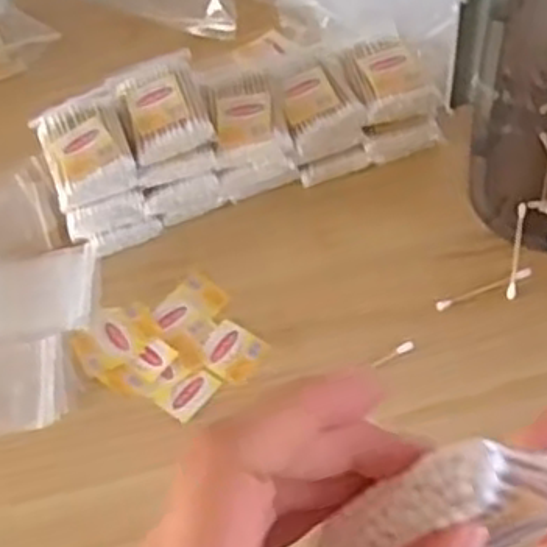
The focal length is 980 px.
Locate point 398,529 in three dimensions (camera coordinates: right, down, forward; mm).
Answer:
(32, 65, 246)

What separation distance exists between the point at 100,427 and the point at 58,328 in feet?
0.275

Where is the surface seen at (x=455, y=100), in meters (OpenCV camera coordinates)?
(0.122, -0.116, 0.659)

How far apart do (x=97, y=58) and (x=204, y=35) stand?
9.5 centimetres

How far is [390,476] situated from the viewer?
0.828 ft

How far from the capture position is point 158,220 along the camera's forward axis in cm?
71.3

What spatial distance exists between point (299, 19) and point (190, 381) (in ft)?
1.112

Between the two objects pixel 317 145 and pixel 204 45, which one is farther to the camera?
pixel 204 45

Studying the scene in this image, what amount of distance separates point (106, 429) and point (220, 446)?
1.454ft

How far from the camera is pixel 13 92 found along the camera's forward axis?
825 mm

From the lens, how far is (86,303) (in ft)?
2.262

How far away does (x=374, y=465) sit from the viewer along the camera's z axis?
0.249 meters

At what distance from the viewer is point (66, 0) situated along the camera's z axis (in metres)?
0.827

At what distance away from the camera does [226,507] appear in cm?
21.0

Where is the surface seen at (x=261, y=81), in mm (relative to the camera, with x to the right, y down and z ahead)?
(-9, -138, 708)

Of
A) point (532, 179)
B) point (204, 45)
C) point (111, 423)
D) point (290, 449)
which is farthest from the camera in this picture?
point (204, 45)

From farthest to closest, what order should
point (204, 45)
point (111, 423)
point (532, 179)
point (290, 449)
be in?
point (204, 45) → point (532, 179) → point (111, 423) → point (290, 449)

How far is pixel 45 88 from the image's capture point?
834 mm

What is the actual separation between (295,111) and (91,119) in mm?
144

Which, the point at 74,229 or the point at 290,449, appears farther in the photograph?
the point at 74,229

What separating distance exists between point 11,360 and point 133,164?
15.9 cm

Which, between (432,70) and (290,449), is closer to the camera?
(290,449)

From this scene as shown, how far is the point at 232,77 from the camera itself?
2.346 feet
